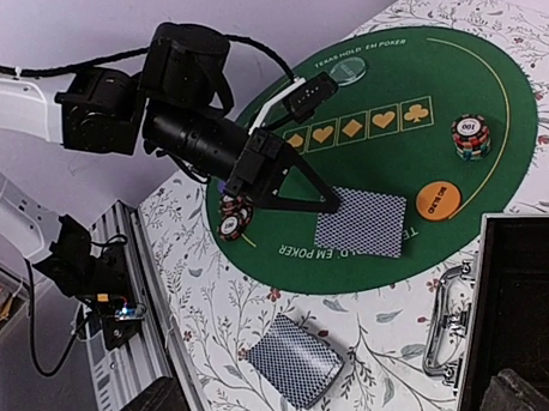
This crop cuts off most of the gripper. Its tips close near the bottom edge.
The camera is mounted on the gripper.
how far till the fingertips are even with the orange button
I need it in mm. 316 mm
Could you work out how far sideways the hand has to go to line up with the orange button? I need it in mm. 115 mm to the right
